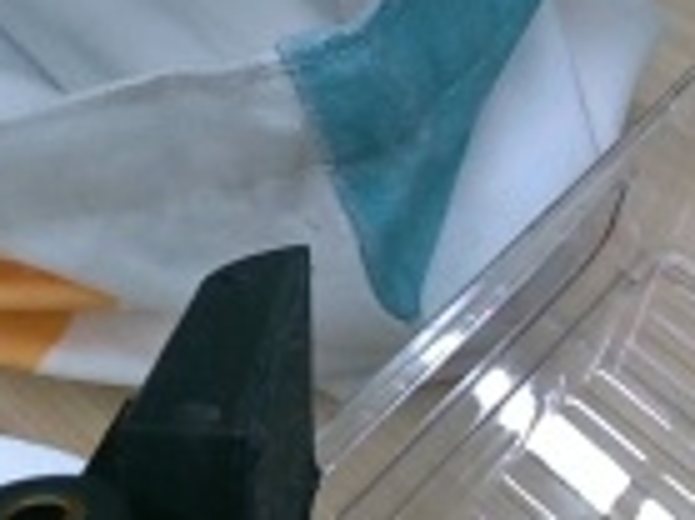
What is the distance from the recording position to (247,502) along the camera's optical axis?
0.238 feet

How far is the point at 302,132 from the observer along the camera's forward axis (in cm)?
16.7

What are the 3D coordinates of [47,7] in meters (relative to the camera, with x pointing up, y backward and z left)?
(0.066, -0.292, 0.078)

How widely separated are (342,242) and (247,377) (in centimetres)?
10.1

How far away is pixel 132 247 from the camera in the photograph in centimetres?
19.0

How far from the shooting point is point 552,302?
0.248 meters

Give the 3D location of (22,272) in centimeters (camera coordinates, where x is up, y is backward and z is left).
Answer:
(-0.2, -21.0, 6.1)

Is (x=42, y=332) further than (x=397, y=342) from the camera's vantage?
Yes

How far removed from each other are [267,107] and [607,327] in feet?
0.378

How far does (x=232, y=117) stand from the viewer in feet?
0.551

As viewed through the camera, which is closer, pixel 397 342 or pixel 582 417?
pixel 397 342

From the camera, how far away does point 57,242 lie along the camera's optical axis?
19.4 cm

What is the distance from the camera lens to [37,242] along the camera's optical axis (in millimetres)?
196

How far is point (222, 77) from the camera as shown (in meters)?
0.164

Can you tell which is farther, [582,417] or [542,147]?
[582,417]

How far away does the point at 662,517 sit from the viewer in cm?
22.3

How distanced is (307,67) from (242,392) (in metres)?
0.093

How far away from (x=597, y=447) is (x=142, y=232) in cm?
10.8

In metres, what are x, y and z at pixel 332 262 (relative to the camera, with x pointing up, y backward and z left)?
(0.000, -0.181, 0.002)

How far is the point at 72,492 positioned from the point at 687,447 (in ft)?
0.608

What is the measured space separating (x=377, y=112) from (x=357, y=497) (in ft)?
0.301
